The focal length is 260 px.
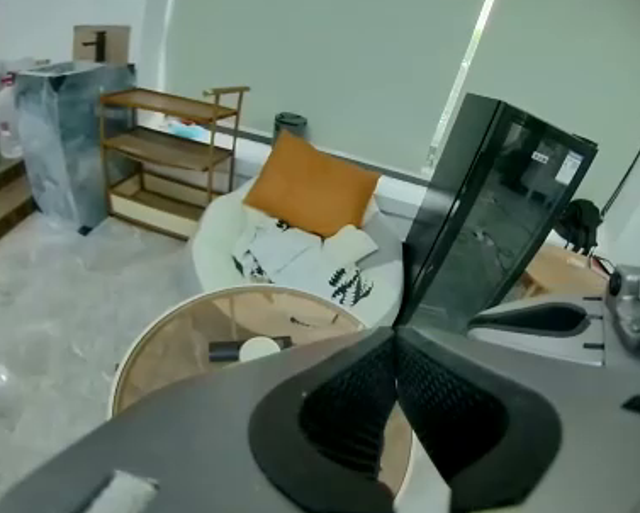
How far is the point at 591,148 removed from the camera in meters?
0.434

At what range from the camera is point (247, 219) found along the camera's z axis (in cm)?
113.7

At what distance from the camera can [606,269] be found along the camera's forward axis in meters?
0.946

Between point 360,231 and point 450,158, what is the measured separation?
0.485 metres

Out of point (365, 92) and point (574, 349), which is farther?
point (365, 92)

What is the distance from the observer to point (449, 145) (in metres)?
0.861

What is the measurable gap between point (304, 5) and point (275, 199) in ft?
3.171

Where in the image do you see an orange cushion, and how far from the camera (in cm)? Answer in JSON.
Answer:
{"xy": [297, 216], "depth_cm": 113.6}

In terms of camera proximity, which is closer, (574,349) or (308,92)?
(574,349)

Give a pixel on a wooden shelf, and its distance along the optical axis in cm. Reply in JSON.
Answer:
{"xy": [174, 153], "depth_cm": 110.6}

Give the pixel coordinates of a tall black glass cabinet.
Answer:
(498, 204)

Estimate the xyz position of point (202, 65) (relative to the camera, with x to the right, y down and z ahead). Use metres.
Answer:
(-0.720, -1.010, 1.180)

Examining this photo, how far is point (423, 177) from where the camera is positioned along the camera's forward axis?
141.3 centimetres

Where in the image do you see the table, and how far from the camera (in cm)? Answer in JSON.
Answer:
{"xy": [182, 340], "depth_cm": 58.1}

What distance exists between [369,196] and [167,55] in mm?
1442

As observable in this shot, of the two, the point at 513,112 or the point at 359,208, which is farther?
the point at 359,208

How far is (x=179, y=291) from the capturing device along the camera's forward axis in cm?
112.7

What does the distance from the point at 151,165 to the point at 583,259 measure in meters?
2.668

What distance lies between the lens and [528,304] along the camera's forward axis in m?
0.172

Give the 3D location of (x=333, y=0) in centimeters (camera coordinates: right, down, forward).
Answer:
(-1.1, -119.3, 85.5)

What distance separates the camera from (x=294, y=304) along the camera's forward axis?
68.9cm
